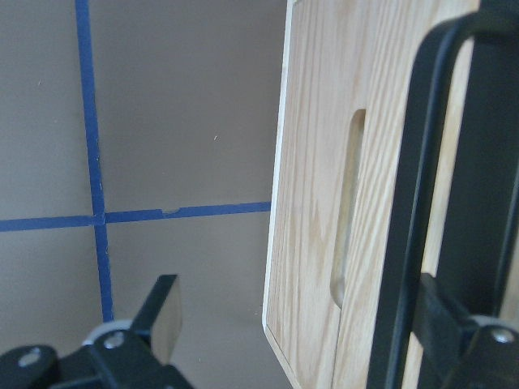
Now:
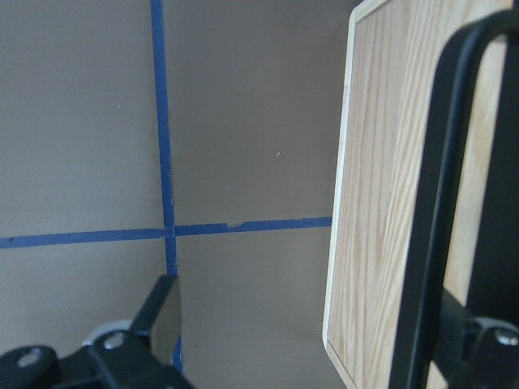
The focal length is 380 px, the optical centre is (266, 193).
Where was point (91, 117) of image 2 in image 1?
[6, 94]
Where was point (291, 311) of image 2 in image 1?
[230, 297]
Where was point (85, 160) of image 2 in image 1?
[1, 141]
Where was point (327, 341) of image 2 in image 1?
[266, 325]
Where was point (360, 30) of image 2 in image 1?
[297, 11]
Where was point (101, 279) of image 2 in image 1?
[24, 271]
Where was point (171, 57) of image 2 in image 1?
[97, 31]
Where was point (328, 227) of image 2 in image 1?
[267, 212]
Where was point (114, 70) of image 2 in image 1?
[32, 42]
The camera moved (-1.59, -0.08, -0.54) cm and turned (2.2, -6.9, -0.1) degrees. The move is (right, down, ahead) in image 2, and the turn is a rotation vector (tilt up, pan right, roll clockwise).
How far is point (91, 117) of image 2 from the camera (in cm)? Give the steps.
Same point in image 1: (6, 94)
Lens distortion: small
Without the rotation = (6, 94) rotated by (-2.2, 6.9, 0.1) degrees = (70, 115)
Parallax in x = 70 − 91 = -21 px
Pixels from centre = 70 − 266 = -196 px
Depth = (focal length × move right − pixels from centre × move ahead) ÷ parallax = (380 × (-1.59) − (-196) × (-0.54)) ÷ (-21) = (-604.2 − 105.84) ÷ (-21) = -710.04 ÷ (-21) = 33.8 cm
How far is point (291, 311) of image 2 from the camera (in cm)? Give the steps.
Same point in image 1: (230, 297)
Lens distortion: small
Without the rotation = (230, 297) rotated by (-2.2, 6.9, 0.1) degrees = (276, 312)
Parallax in x = 276 − 291 = -15 px
Pixels from centre = 276 − 266 = 10 px
Depth = (focal length × move right − pixels from centre × move ahead) ÷ parallax = (380 × (-1.59) − 10 × (-0.54)) ÷ (-15) = (-604.2 − (-5.4)) ÷ (-15) = -598.8 ÷ (-15) = 39.9 cm
